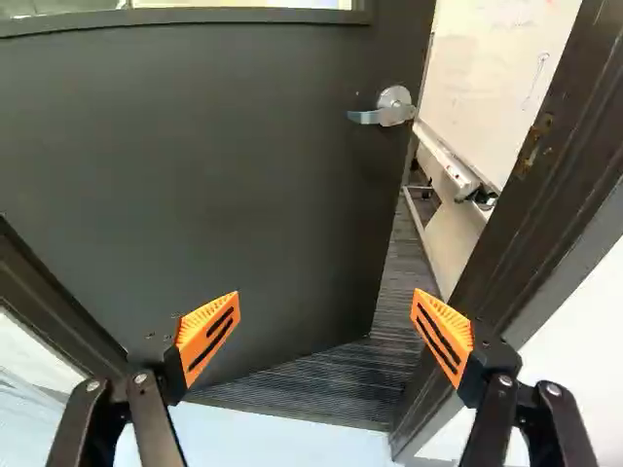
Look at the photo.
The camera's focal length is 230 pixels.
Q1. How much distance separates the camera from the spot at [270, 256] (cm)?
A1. 66.3

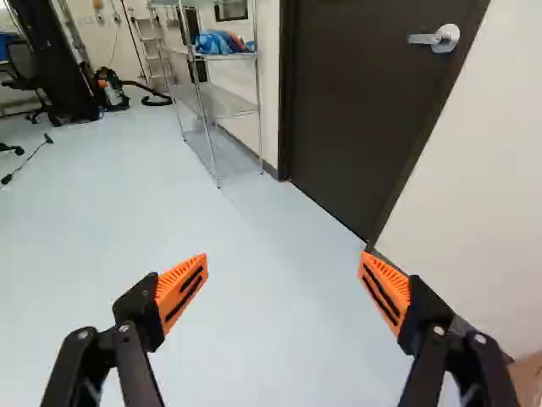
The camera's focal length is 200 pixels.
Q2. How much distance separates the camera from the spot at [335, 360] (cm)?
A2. 70.2

